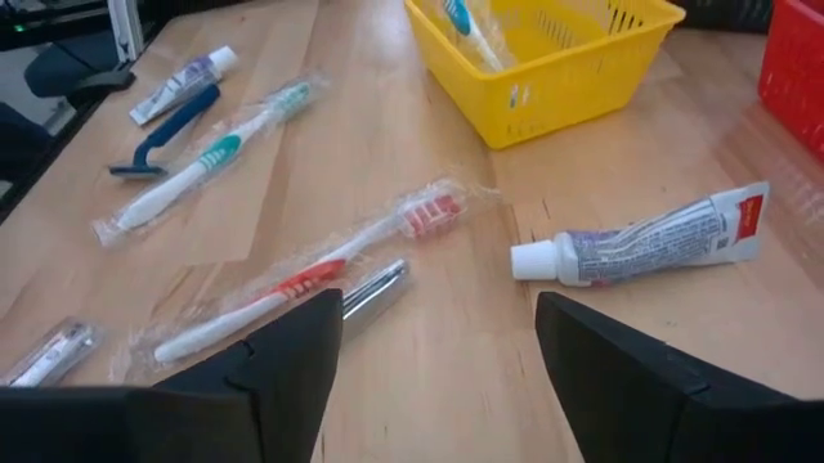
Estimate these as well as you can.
> Direction check: does moving the blue razor at <162, 135> to the wrapped red-and-white toothbrush at <303, 278> mean going left or right in the image?
right
> To end up at the wrapped red-and-white toothbrush at <303, 278>, does the blue razor at <162, 135> have to move farther from the camera or closer to it?
closer
> Horizontal centring check: should the green-and-white toothbrush at <206, 167> move left or right, with the camera held still?
right
> Looking at the frame, which way is the blue razor at <162, 135> from the wrapped red-and-white toothbrush at <303, 278>, up or down?
up
> On screen, is the green-and-white toothbrush at <206, 167> positioned down or up compared with the wrapped red-and-white toothbrush at <303, 278>?
up
> If the gripper travels 300 mm the way it's pointing, do its fingertips stop short of the point level with the green-and-white toothbrush at <206, 167>? (yes/no)
no
